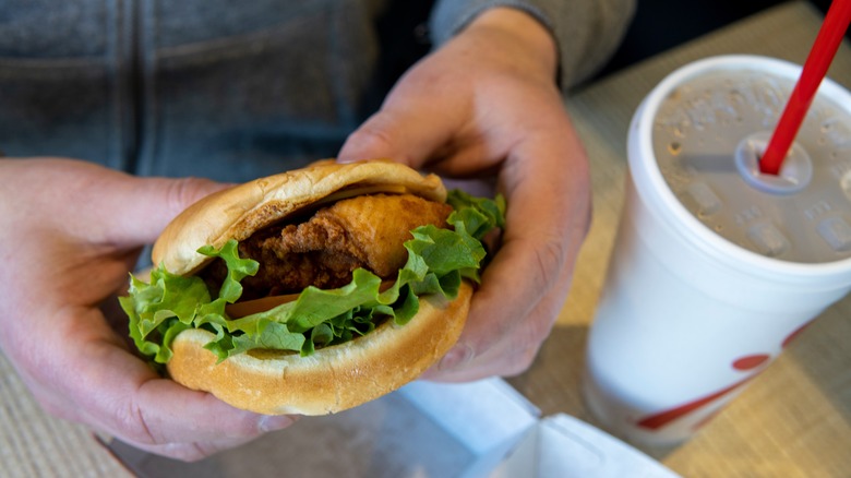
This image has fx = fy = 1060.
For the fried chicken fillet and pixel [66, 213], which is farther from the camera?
Pixel [66, 213].
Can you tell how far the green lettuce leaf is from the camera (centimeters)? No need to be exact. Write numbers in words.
Thirty-three centimetres.
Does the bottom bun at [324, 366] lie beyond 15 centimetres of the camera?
Yes.
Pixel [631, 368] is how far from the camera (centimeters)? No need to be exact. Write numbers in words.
Forty-six centimetres.
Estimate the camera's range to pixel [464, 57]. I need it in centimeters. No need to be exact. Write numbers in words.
Forty-eight centimetres.
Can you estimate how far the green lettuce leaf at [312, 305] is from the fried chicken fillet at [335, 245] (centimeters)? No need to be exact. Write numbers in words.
Three centimetres.
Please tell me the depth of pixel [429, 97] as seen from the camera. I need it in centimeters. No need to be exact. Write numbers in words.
Forty-five centimetres.
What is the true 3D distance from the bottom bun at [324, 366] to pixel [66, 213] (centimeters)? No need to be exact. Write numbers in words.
Fifteen centimetres.
